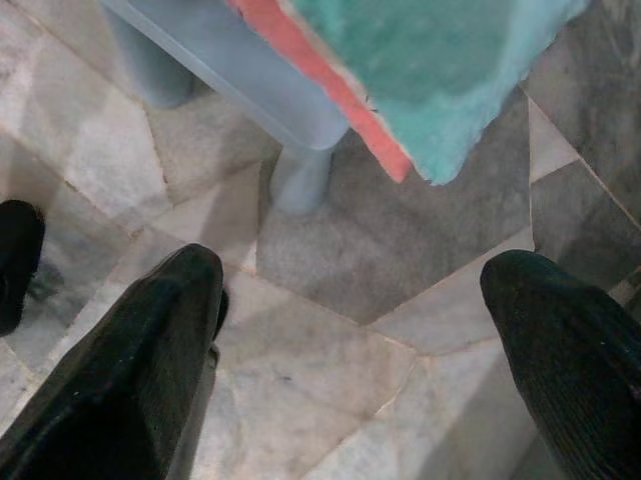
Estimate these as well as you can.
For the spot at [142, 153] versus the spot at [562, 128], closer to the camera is the spot at [142, 153].
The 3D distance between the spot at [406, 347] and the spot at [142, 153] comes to 52.7 cm.
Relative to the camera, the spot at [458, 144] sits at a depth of 24.7 cm.
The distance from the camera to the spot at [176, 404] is 7.5 cm.
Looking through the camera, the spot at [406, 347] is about 68.7 cm away.
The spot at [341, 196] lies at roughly 67.4 cm from the camera.
